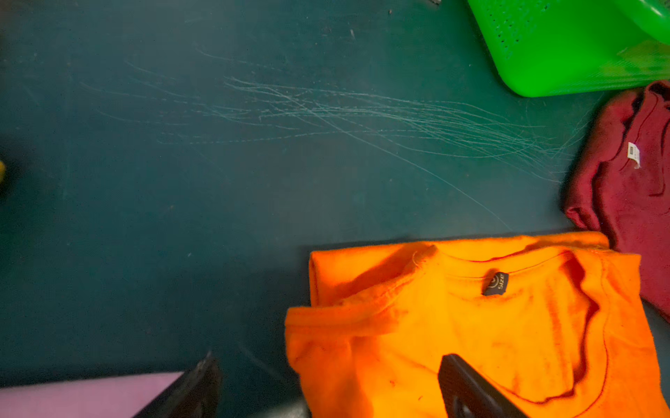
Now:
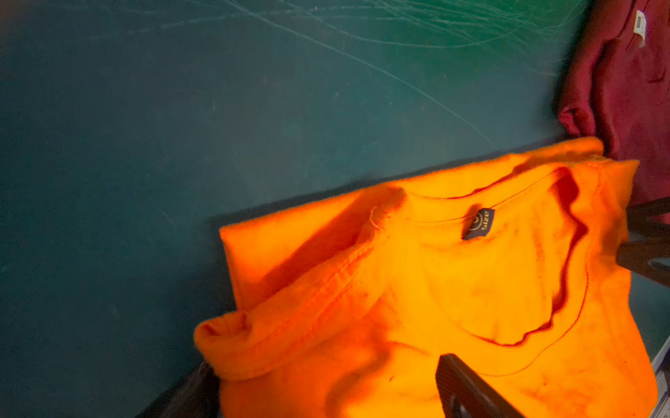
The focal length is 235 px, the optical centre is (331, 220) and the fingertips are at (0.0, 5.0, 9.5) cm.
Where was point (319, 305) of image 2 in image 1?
[374, 310]
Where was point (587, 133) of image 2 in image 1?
[592, 228]
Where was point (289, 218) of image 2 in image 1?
[354, 253]
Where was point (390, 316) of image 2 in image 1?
[420, 340]
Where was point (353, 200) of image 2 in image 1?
[398, 249]
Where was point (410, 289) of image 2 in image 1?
[437, 323]
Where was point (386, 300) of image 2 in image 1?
[421, 324]
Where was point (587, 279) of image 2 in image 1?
[607, 355]
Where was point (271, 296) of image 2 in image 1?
[338, 302]
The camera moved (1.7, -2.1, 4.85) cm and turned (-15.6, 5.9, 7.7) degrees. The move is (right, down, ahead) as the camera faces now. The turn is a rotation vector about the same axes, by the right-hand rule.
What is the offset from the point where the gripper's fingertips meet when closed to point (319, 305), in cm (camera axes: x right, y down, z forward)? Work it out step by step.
Same point in image 1: (374, 310)
Lens distortion: small
With the camera's turn undone = (374, 310) rotated by (15.6, -5.9, -7.7) degrees = (354, 237)
Disparity in y = 237 − 305 = -68 px
Pixels from centre = 237 − 220 = 17 px
Depth = (focal length × move down − pixels from centre × move ahead) / disparity = (235 × (-2.1) − 17 × 4.85) / (-68) = (-493.5 − 82.45) / (-68) = -575.95 / (-68) = 8.5 cm
Right of the camera ≈ -0.4 cm
Down from the camera ≈ 2.9 cm
Offset = (right, down, depth) − fingertips = (-0.4, 2.9, 8.5) − (0.0, 5.0, 9.5) = (-0.4, -2.1, -1.0) cm
Between the fingers? no
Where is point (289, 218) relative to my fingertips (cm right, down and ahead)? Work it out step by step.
Same point in image 1: (354, 253)
Lens distortion: small
With the camera's turn undone = (354, 253) rotated by (15.6, -5.9, -7.7) degrees = (330, 187)
Disparity in x = 330 − 289 = 41 px
Pixels from centre = 330 − 331 = -1 px
Depth = (focal length × move right − pixels from centre × move ahead) / disparity = (235 × 1.7 − (-1) × 4.85) / 41 = (399.5 − (-4.85)) / 41 = 404.35 / 41 = 9.9 cm
Right of the camera = (x − centre x) × depth / focal length = (289 − 331) × 9.9 / 235 = -1.8 cm
Down from the camera = (y − centre y) × depth / focal length = (218 − 220) × 9.9 / 235 = -0.1 cm
Offset = (right, down, depth) − fingertips = (-1.8, -0.1, 9.9) − (0.0, 5.0, 9.5) = (-1.8, -5.1, 0.4) cm
Between the fingers? no
